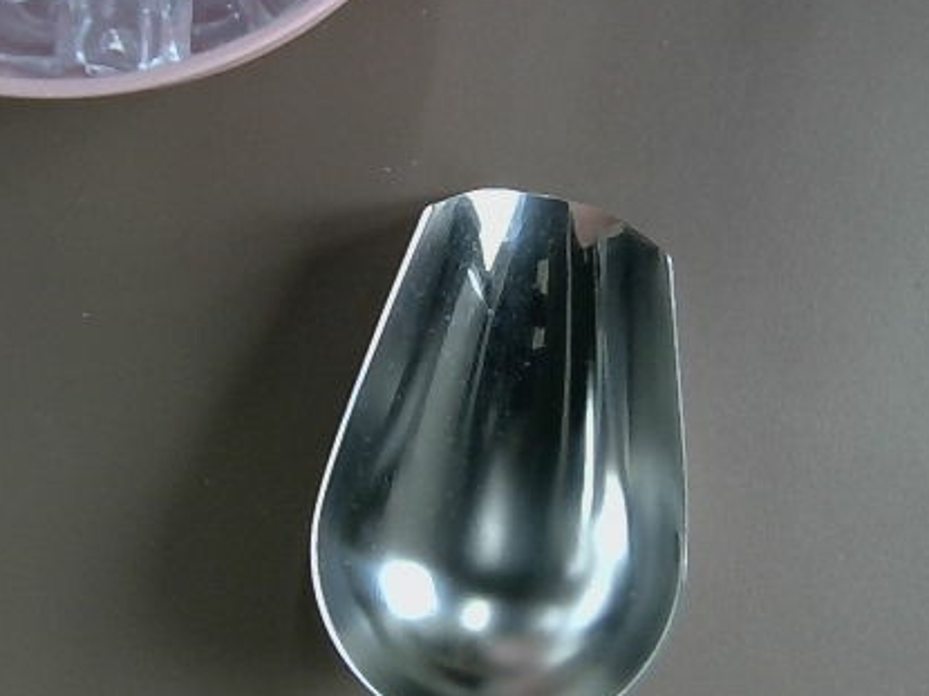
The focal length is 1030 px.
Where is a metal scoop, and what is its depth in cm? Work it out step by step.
Location: (500, 522)
Endpoints: (314, 527), (683, 527)
Span in pixels = 683 - 314 = 369 px
Physical span ≈ 9.8 cm
Depth = focal length · physical span / span in pixels = 1030 · 9.8 / 369 = 27.4 cm
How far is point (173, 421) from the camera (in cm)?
31.1
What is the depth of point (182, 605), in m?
0.313
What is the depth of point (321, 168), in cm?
30.7
